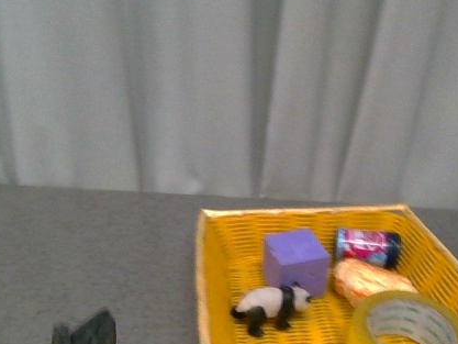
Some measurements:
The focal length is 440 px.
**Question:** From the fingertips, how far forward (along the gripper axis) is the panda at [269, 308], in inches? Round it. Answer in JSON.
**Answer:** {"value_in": 11}

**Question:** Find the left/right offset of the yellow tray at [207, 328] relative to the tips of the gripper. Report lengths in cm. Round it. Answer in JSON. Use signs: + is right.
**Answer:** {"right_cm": -5}

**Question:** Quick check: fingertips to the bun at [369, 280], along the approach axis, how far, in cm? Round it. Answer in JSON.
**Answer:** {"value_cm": 30}

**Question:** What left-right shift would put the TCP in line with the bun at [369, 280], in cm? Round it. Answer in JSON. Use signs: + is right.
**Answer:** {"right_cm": 12}

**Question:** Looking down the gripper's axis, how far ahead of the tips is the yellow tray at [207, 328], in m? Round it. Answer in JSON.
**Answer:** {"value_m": 0.21}

